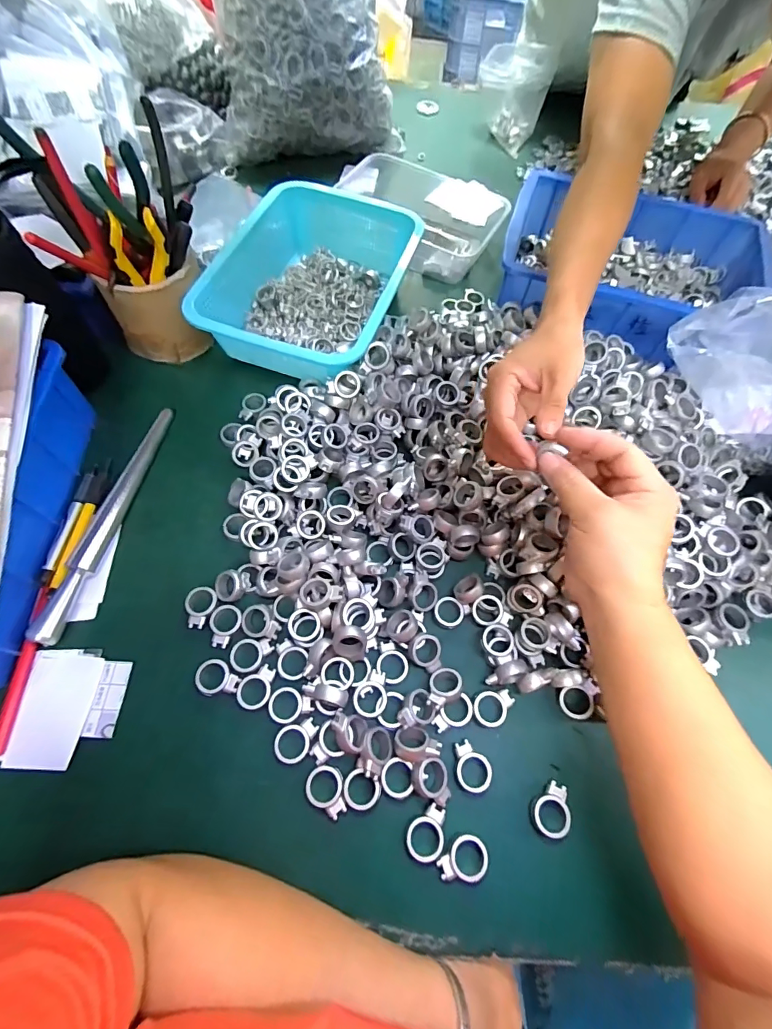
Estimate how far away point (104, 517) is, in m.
0.391
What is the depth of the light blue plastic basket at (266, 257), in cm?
49.8
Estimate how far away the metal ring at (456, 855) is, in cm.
29.4
